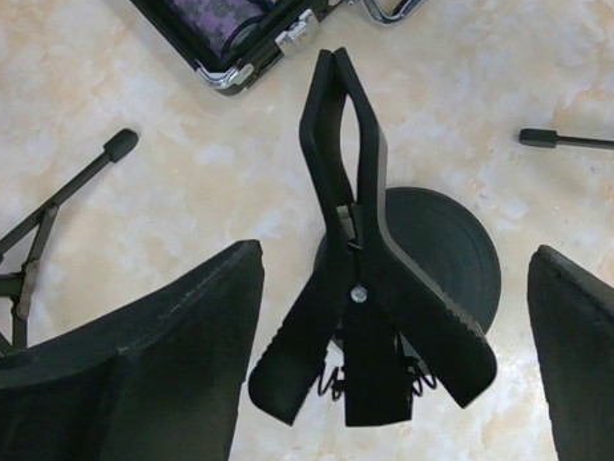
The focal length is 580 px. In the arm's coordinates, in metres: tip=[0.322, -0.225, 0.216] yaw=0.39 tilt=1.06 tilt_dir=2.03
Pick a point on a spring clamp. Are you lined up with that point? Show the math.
Spring clamp: pixel (362, 253)
Spot straight below the gripper: (389, 260)
Gap right in the image: about -0.002 m
Gap up in the image: about 0.000 m
Image right, in the arm's axes = (cos(yaw), sin(yaw)) = (cos(0.39), sin(0.39)) = (0.925, 0.380)
Image up, in the arm's axes = (-sin(yaw), cos(yaw)) = (-0.380, 0.925)
Move = gap right * image right + gap up * image up = -0.002 * (0.925, 0.380) + 0.000 * (-0.380, 0.925) = (-0.002, -0.001) m
Target = tip + move = (0.322, -0.225) + (-0.002, -0.001) = (0.320, -0.226) m
Distance to move = sqrt((-0.002)^2 + (-0.001)^2) = 0.002 m
Lined up (within 0.02 m)? 0.002 < 0.02, so yes
